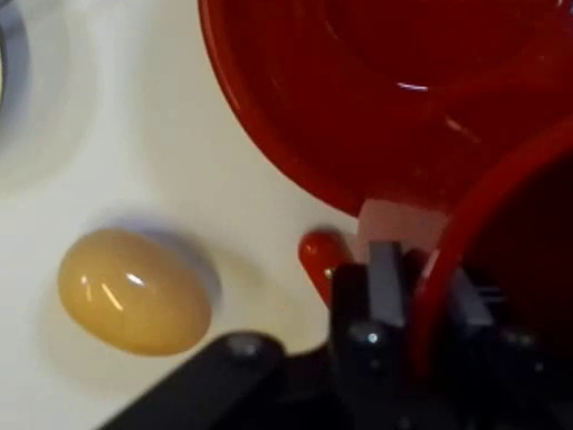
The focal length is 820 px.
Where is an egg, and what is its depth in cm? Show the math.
Pixel: (127, 284)
Edges: (110, 344), (160, 243)
Span in pixels = √((160 - 110)² + (344 - 243)²) = 113 px
Physical span ≈ 4.3 cm
Distance from the camera = focal length × physical span / span in pixels = 820 × 4.3 / 113 = 31.2 cm
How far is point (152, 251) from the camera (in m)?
0.320
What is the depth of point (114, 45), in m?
0.318
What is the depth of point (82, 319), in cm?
31.8
